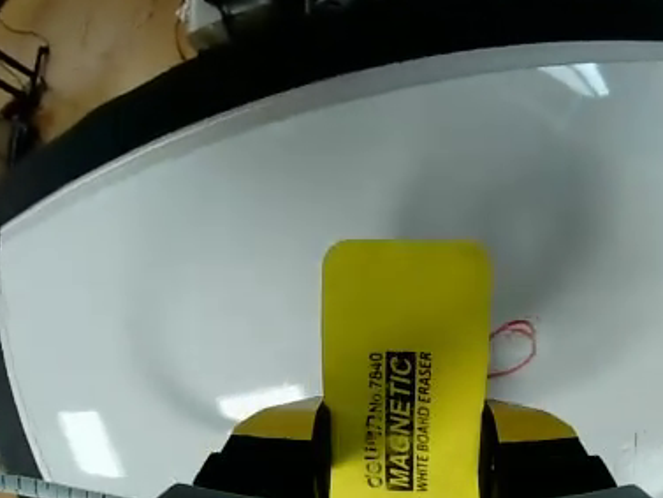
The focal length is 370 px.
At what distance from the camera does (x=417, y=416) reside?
8.7 centimetres

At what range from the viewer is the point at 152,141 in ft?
0.67

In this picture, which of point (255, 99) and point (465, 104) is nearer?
point (465, 104)

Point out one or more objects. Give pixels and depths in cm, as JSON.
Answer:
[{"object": "eraser", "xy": [405, 396], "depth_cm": 8.9}]

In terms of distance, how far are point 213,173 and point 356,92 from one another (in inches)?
3.43

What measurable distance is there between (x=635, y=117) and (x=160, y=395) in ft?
1.06

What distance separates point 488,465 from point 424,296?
0.05m

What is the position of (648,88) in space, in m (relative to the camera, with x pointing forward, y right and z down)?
(0.153, 0.192, -0.103)

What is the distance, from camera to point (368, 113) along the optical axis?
0.18 metres

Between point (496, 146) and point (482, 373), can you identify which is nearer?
point (482, 373)

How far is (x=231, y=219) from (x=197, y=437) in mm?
123

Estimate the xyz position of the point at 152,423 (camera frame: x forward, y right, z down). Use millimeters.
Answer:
(189, -113, 102)

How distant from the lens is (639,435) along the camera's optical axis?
13.8 centimetres

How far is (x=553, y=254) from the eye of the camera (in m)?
0.16

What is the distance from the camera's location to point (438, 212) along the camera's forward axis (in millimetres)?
170

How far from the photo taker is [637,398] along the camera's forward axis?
14.1 cm

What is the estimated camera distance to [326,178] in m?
0.18

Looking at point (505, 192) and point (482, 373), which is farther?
point (505, 192)
